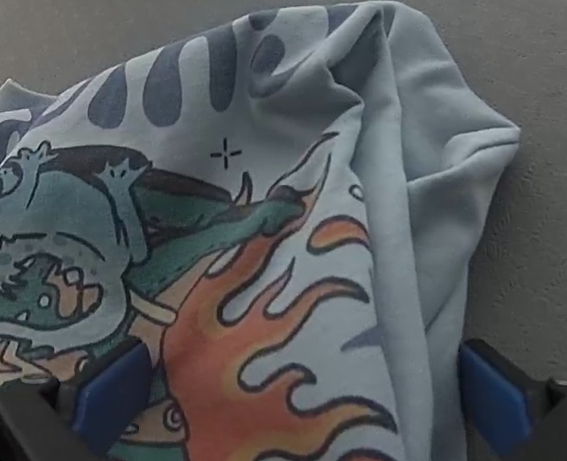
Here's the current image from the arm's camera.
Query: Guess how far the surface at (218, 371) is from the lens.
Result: I'd say 12.8cm.
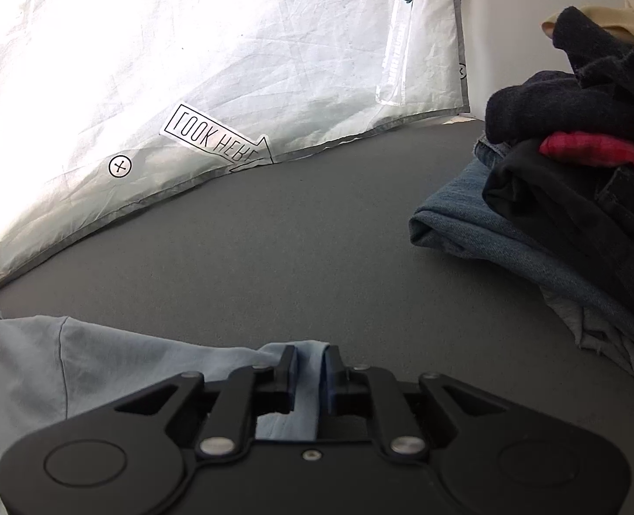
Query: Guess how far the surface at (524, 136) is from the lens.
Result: I'd say 16.1cm.
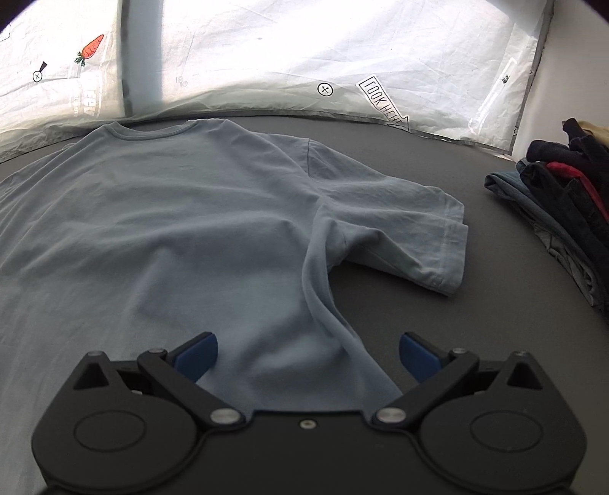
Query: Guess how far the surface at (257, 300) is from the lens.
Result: I'd say 18.4cm.
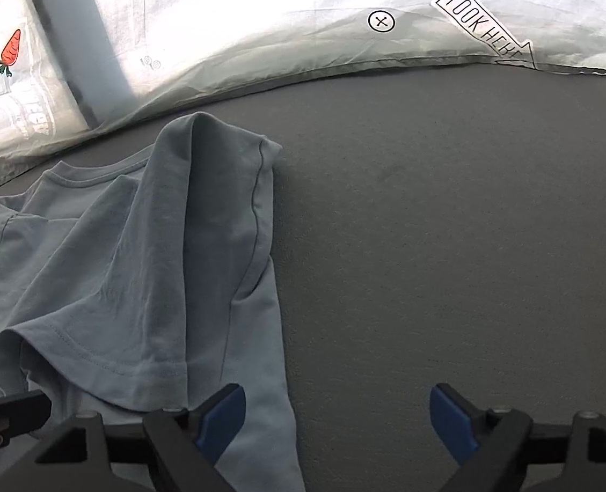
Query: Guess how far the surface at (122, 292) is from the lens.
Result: I'd say 21.9cm.
